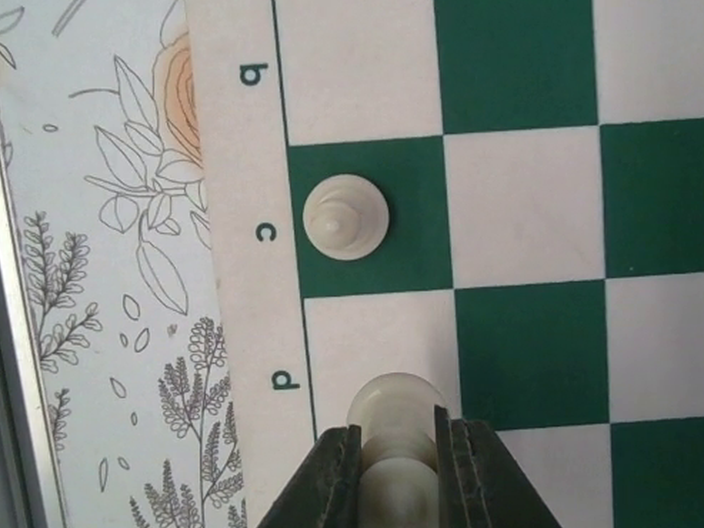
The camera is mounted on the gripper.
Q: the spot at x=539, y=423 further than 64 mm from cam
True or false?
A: True
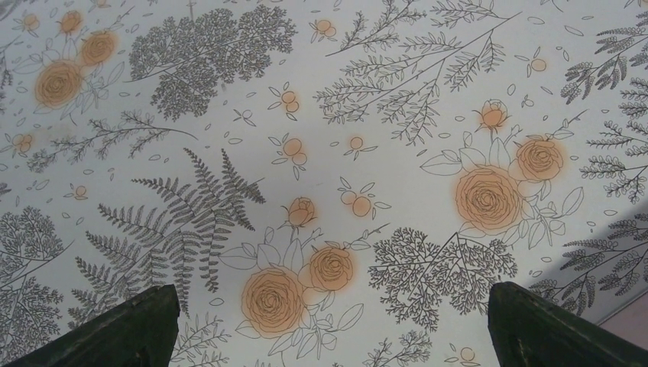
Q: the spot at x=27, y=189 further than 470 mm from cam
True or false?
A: False
